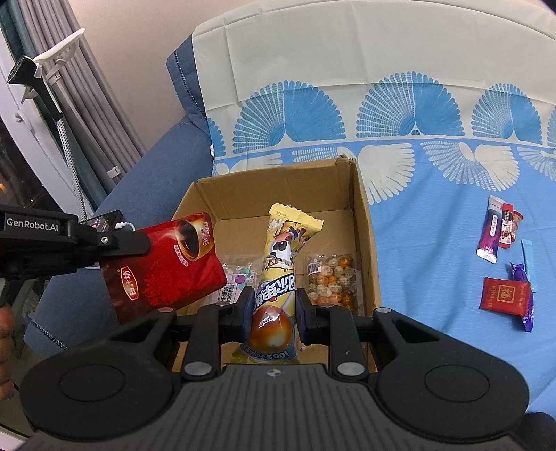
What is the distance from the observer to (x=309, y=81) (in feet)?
1.685

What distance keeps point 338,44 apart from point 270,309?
587mm

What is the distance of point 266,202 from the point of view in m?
0.467

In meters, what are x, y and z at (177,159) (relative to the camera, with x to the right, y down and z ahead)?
(-0.224, -0.168, 0.551)

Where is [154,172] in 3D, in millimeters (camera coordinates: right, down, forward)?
(-262, -132, 513)

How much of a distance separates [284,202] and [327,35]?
1.314ft

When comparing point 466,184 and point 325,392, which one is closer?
point 325,392

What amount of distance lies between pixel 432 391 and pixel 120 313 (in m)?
0.212

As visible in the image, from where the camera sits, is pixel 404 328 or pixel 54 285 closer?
pixel 404 328

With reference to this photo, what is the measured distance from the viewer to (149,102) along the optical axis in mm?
836

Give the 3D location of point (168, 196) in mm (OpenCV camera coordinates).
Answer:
(-212, -72, 485)

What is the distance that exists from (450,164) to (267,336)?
1.805ft

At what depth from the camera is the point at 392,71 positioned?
17.99 inches

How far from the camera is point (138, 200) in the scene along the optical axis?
17.67 inches

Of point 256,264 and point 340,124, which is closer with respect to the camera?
point 256,264

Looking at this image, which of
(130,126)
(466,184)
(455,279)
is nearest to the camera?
(455,279)

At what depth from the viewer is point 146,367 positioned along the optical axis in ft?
0.174

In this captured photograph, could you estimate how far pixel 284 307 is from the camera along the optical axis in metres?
0.121

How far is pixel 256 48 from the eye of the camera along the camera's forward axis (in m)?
0.501

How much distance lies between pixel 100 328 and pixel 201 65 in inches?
24.42

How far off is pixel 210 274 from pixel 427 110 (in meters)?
0.570

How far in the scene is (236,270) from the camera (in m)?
0.407

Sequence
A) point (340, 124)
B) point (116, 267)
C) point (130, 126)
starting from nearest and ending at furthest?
point (116, 267)
point (340, 124)
point (130, 126)
